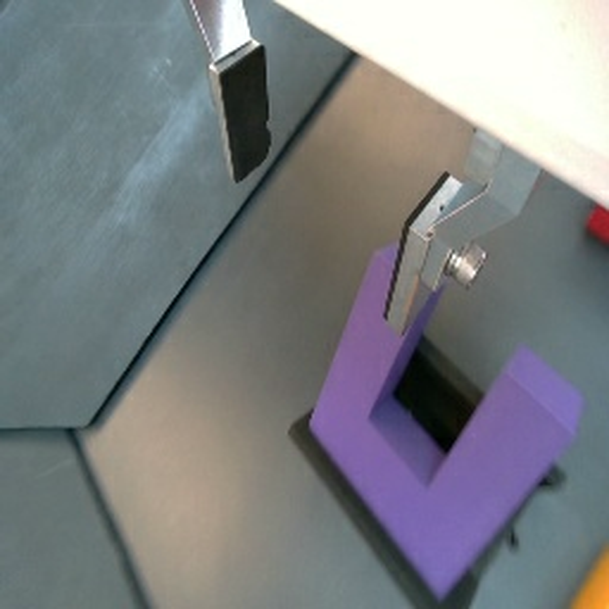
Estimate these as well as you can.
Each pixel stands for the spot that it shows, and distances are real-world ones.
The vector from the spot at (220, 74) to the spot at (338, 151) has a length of 208 mm.
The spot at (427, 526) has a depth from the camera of 190 mm.
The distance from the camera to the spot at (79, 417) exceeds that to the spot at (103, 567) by 43 mm.
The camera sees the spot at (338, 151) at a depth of 321 mm.
